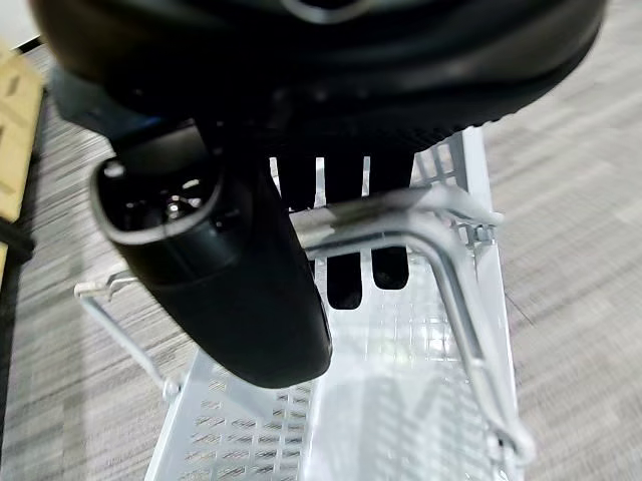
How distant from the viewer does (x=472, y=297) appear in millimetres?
94

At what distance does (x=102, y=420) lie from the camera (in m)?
0.69

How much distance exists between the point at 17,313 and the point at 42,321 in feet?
0.44

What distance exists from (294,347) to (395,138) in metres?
0.06

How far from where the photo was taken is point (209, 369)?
25.0cm

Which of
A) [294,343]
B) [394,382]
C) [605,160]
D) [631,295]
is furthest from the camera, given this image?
[605,160]

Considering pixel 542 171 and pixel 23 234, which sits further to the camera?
pixel 23 234

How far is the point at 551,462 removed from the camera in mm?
456

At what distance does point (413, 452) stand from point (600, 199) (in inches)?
27.39

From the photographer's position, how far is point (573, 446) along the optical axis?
45.8 cm

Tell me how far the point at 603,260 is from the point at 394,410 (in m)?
0.57

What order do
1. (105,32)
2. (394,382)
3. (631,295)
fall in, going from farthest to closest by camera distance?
(631,295) > (394,382) > (105,32)

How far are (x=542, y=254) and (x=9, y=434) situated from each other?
1.31 m

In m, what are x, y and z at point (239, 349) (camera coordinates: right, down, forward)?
(-0.019, 0.023, 0.072)

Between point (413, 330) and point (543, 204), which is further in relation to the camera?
point (543, 204)

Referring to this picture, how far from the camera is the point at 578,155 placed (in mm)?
730

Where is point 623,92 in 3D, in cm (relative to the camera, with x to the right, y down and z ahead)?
(81.5, -42.6, 79.7)

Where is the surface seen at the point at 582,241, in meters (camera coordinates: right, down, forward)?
(0.534, -0.020, 0.616)

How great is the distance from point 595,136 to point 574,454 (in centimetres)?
72.6

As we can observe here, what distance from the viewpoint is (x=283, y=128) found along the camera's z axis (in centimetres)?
5.6

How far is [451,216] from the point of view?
0.10m

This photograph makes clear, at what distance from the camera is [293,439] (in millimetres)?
307

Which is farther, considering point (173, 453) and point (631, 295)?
point (631, 295)
